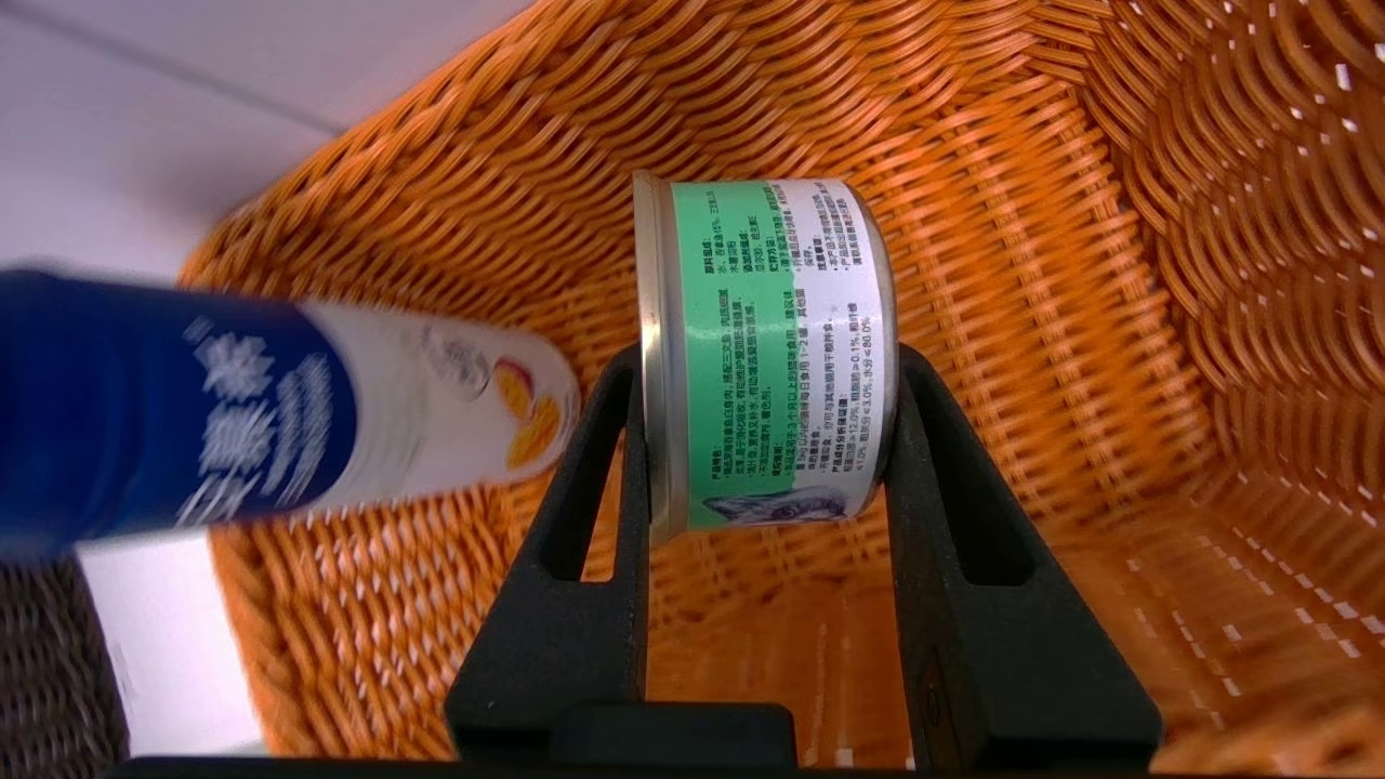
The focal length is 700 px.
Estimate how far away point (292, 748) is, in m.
0.195
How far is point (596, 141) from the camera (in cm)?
20.0
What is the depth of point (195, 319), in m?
0.125
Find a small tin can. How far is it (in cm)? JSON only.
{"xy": [762, 261], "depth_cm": 9.6}
